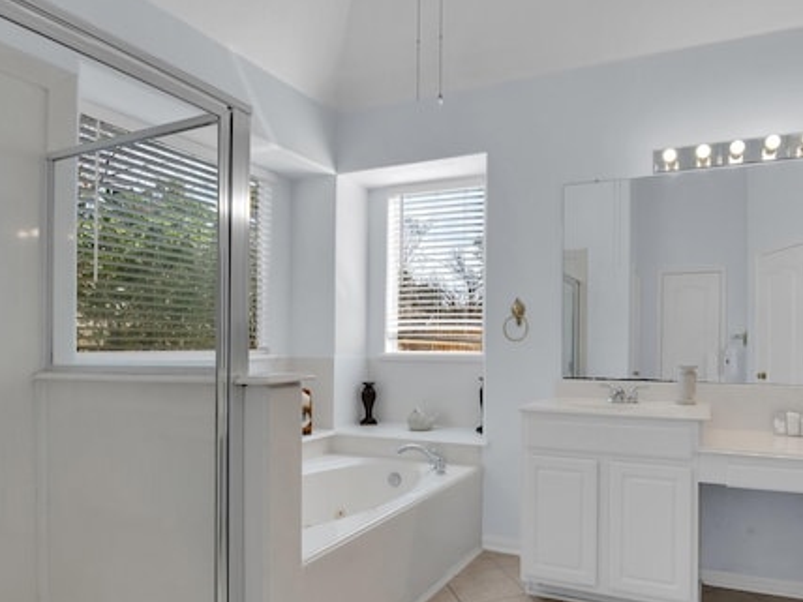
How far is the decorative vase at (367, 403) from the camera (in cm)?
407.4
